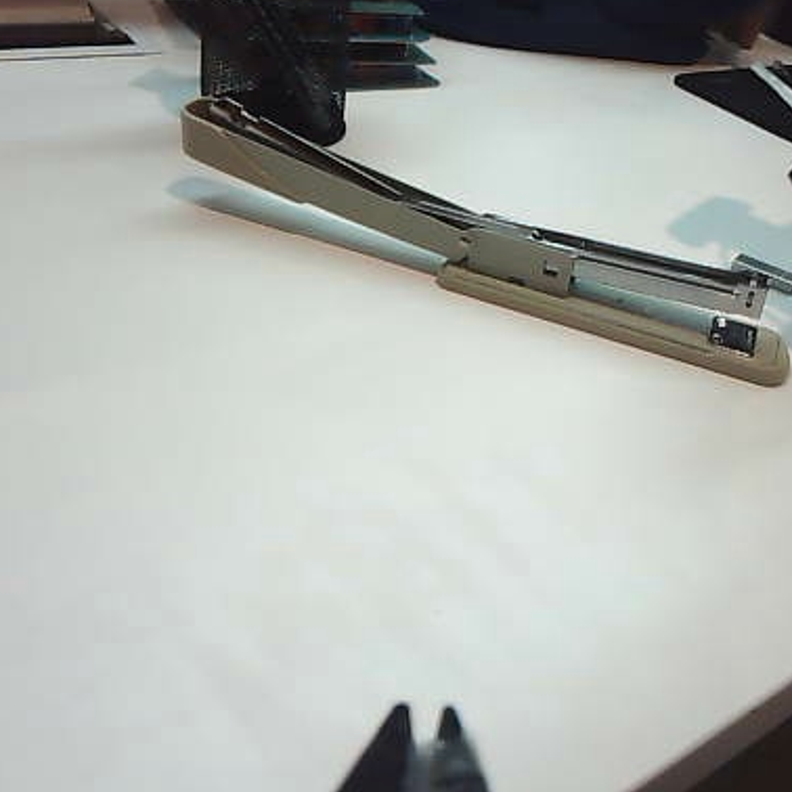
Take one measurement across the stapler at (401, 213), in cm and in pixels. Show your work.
Actual size ~ 28.2 cm
Edges: (186, 148), (759, 323)
Apparent size = sqrt((759 - 186)**2 + (323 - 148)**2) = 599 px
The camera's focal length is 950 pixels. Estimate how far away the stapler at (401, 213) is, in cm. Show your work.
Depth = focal length * actual size / apparent size = 950 * 28.2 / 599 = 44.7 cm
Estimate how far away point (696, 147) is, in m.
0.65
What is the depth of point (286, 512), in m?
0.30
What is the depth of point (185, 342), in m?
0.37
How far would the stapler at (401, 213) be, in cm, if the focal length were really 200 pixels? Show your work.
Depth = focal length * actual size / apparent size = 200 * 28.2 / 599 = 9.4 cm
